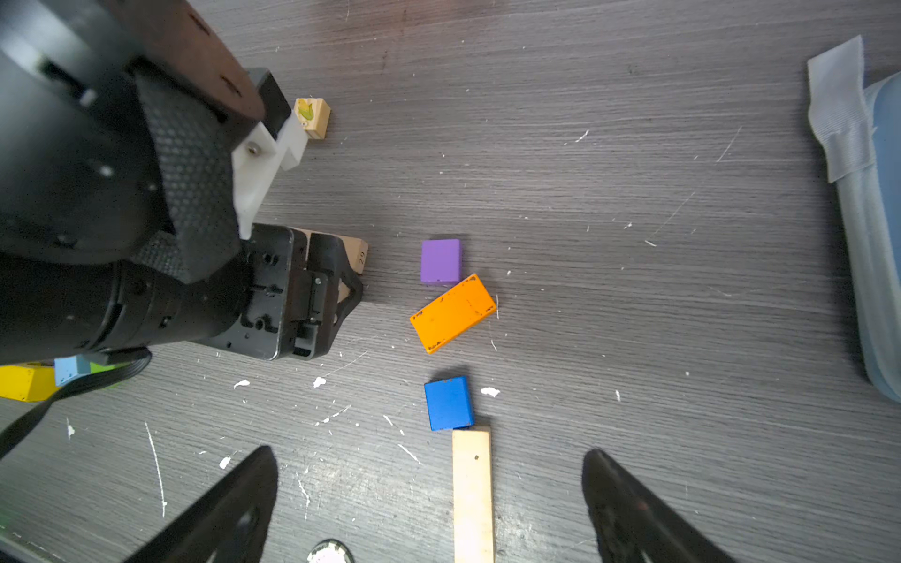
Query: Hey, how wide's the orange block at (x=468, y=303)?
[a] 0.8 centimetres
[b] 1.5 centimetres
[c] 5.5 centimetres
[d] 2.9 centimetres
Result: [d]
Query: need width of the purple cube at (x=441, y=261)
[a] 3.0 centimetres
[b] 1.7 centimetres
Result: [a]
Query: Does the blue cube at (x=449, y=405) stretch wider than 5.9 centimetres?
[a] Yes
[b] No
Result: [b]
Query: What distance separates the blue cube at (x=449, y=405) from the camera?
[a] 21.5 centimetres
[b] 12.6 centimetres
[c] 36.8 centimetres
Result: [a]
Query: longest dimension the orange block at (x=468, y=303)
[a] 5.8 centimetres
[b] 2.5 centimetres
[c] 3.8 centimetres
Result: [a]
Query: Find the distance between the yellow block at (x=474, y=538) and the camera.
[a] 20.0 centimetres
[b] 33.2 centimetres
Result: [a]
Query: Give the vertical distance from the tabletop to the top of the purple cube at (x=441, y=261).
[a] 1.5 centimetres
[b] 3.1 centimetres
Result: [a]
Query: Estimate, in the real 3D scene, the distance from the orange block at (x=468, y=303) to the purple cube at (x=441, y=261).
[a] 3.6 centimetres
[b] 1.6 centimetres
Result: [a]
